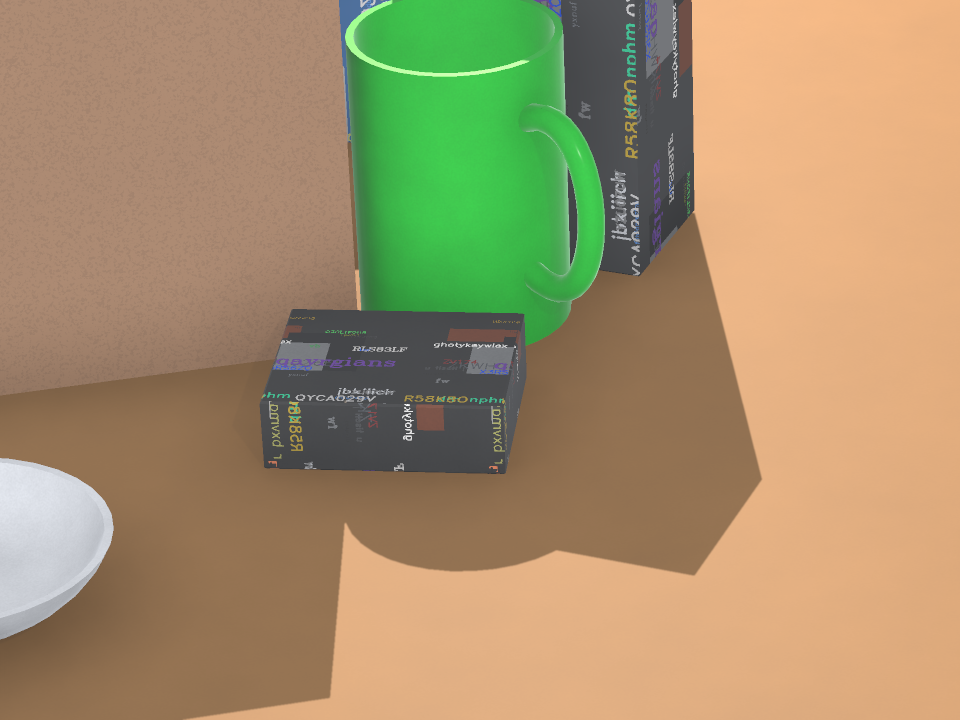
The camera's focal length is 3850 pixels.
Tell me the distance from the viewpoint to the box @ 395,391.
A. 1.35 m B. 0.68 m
A
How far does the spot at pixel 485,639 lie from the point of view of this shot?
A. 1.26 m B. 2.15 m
A
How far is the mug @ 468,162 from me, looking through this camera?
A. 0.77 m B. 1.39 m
B
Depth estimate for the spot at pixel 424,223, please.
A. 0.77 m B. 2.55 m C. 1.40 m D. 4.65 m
C
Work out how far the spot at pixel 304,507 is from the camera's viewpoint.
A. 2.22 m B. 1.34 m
B
